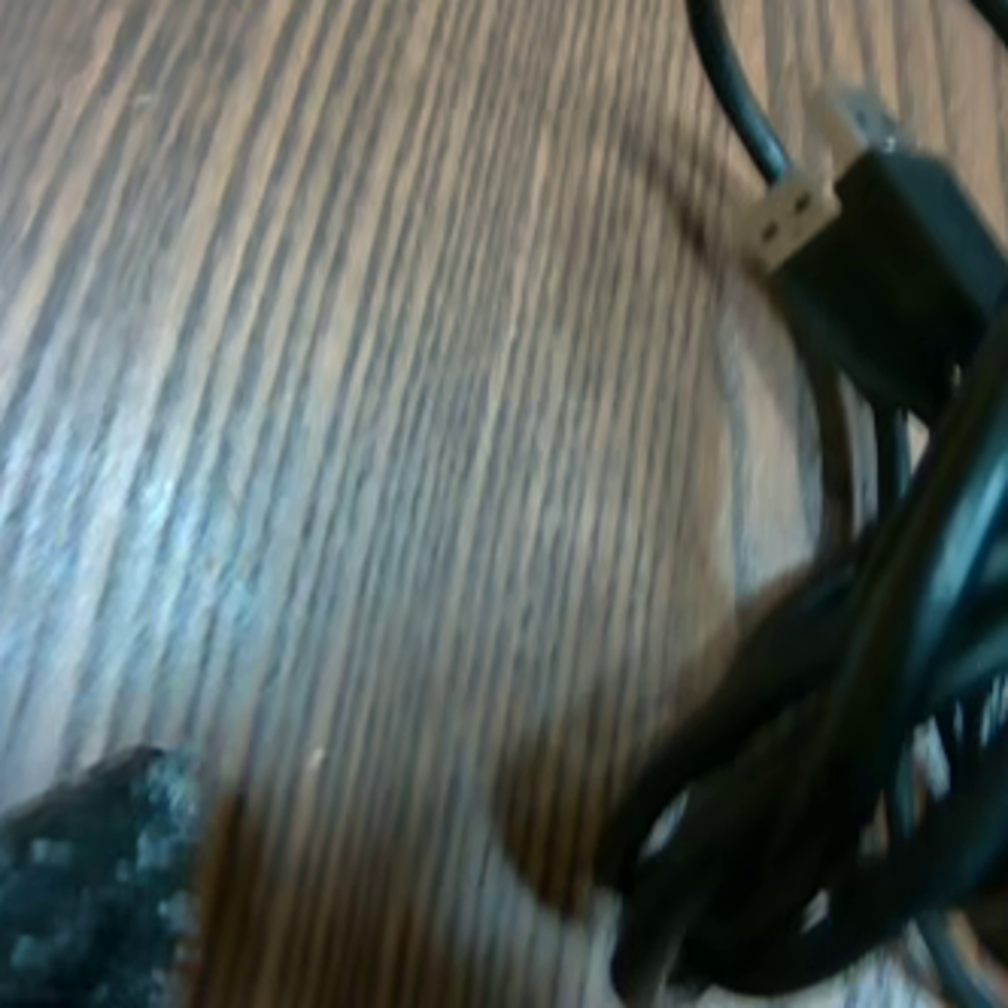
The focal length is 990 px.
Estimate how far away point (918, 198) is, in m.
0.115
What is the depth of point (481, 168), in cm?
14.8
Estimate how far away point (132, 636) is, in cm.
12.0
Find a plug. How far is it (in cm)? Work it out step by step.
Position in the image: (875, 250)
Endpoints: (802, 337), (952, 174)
Apparent size = √((952 − 802)² + (337 − 174)²) = 222 px
True size ≈ 2.9 cm
Distance = focal length × true size / apparent size = 990 × 2.9 / 222 = 12.9 cm
